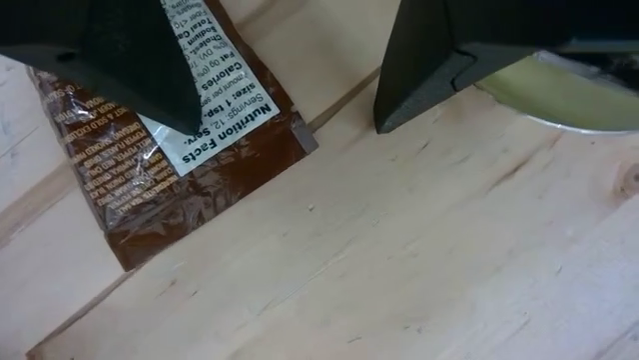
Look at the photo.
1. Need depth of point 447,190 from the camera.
3.7 inches
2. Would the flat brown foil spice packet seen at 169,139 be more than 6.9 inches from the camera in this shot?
no
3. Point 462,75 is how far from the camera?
2.7 inches
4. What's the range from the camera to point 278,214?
3.8 inches
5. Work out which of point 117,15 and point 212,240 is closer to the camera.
point 117,15
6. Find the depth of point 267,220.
3.8 inches
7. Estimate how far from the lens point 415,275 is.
3.7 inches
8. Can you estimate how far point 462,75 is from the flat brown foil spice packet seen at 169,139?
3.2 inches
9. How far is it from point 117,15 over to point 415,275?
3.9 inches
